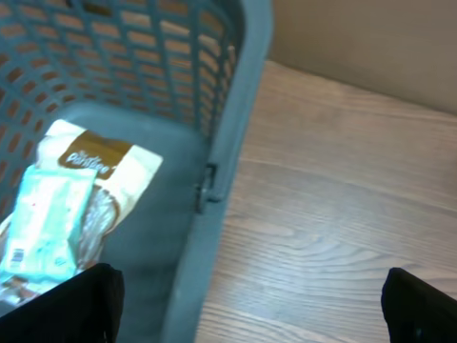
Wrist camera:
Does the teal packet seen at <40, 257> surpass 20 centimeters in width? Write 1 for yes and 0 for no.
0
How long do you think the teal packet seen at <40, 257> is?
~12.4 centimeters
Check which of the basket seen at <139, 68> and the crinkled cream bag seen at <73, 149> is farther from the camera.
the crinkled cream bag
